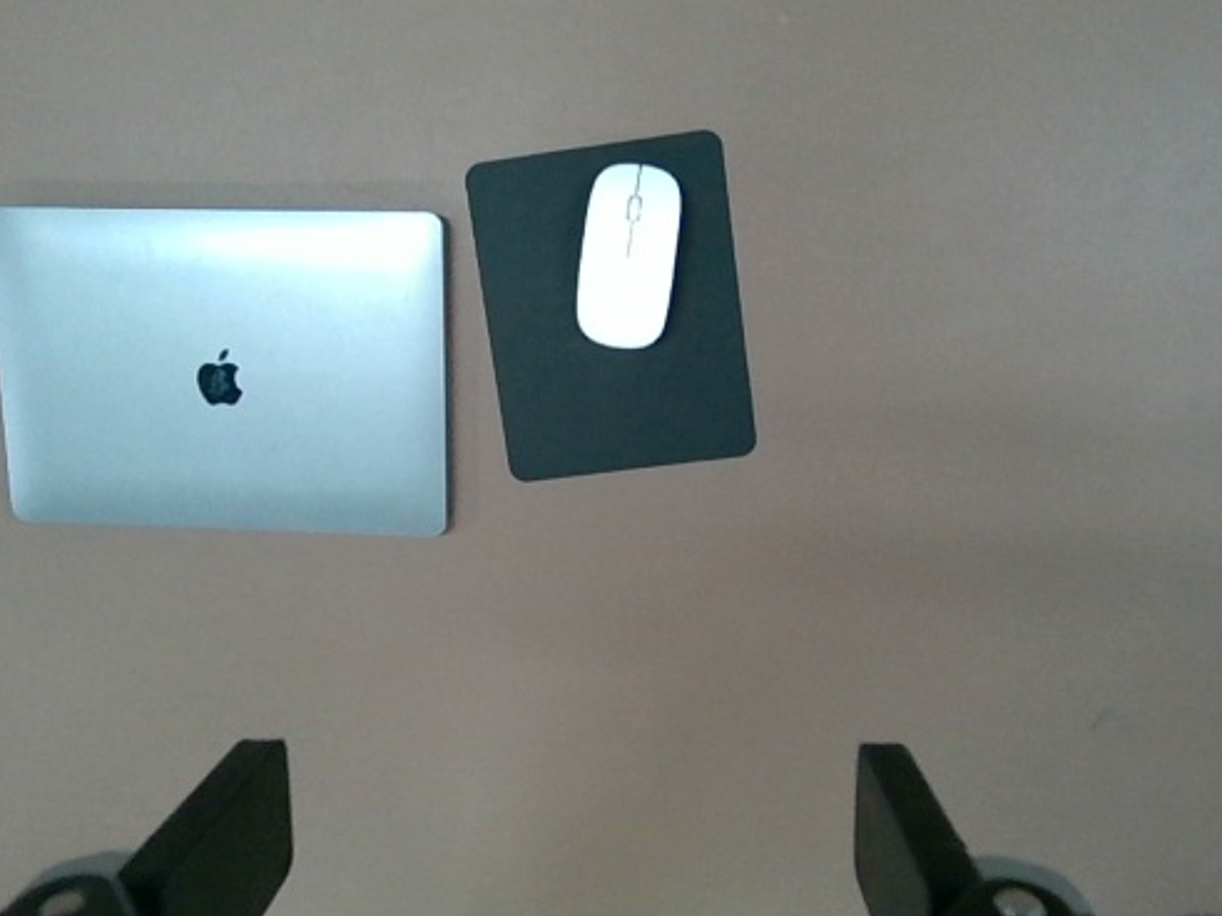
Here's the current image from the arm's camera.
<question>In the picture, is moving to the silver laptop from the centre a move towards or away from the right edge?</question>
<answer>Away from</answer>
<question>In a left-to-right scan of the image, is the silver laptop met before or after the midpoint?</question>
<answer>Before</answer>
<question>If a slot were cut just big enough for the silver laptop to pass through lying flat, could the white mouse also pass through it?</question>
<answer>Yes</answer>
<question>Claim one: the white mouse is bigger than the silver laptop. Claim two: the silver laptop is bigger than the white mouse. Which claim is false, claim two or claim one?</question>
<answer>Claim one</answer>
